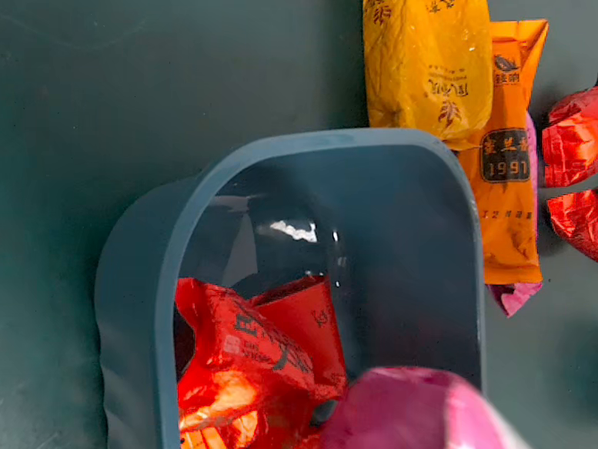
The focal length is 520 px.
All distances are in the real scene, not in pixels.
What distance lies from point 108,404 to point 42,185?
77 millimetres

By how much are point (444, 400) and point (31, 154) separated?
0.14 m

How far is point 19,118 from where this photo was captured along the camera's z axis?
161 millimetres

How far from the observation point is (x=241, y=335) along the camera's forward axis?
17.4 cm

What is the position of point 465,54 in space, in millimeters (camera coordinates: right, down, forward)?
(73, -76, 290)

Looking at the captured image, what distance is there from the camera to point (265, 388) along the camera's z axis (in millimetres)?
175

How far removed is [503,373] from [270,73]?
10.71 inches

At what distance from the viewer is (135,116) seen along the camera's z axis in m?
0.20

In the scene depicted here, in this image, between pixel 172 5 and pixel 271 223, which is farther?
pixel 271 223

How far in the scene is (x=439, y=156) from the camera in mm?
218

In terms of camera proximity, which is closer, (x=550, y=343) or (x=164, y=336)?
(x=164, y=336)

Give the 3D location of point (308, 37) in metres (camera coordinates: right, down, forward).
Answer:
(0.001, -0.084, 0.267)

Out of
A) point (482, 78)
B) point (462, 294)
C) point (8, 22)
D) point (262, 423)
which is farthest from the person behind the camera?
point (482, 78)

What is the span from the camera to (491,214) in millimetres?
310

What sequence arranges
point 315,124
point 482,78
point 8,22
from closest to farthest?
point 8,22, point 315,124, point 482,78

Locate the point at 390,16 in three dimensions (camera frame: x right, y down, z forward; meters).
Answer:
(0.038, -0.091, 0.274)

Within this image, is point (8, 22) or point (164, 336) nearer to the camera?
point (164, 336)

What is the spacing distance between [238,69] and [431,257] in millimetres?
113

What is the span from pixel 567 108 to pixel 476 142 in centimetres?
15.4

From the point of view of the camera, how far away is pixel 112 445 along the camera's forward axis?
16.9 cm

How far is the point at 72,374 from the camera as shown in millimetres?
173

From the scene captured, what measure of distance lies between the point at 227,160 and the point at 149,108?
0.07 meters

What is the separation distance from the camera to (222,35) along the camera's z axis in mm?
228
